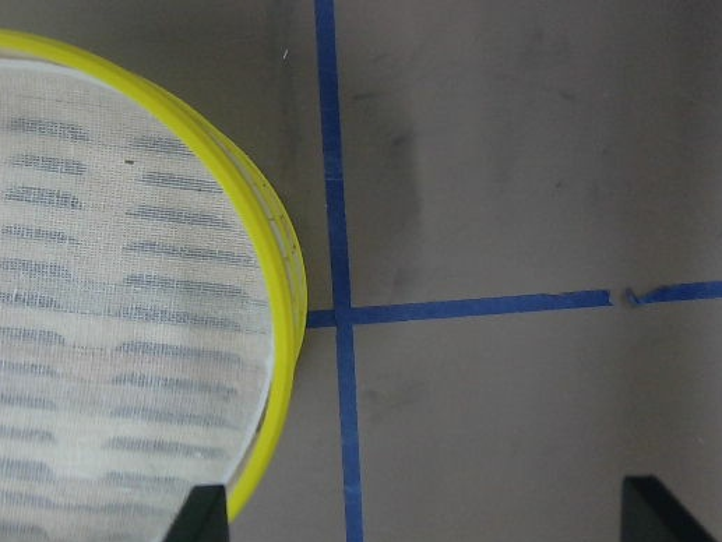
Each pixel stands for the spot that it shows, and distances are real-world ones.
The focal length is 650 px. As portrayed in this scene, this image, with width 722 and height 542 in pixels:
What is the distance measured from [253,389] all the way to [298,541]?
161 millimetres

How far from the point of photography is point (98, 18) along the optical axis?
32.8cm

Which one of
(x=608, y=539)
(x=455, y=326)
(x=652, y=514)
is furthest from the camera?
(x=608, y=539)

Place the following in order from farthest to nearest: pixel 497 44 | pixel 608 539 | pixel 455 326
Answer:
pixel 608 539
pixel 455 326
pixel 497 44

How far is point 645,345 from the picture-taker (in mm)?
377

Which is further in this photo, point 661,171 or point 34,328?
point 661,171

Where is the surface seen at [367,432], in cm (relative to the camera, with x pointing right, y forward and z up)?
(0.4, 37.5, -9.3)

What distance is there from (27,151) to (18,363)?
0.085 meters

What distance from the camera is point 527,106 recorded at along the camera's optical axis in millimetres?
349

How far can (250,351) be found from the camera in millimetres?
266

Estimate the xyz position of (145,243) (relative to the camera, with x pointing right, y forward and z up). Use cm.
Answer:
(-8.6, 26.0, 1.1)

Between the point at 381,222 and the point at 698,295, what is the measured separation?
0.192m

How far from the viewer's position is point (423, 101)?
34.5 centimetres

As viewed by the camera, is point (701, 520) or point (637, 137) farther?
point (701, 520)

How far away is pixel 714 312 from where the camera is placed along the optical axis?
37.6 cm

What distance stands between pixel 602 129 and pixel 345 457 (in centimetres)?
23.6

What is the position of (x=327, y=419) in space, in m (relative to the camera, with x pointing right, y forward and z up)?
(-0.019, 0.373, -0.085)

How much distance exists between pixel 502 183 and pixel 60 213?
22.1cm

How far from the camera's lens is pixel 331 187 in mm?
350

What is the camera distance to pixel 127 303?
0.863ft

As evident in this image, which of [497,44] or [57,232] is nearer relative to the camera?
[57,232]

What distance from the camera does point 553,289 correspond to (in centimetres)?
36.8

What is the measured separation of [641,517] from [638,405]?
0.272 metres
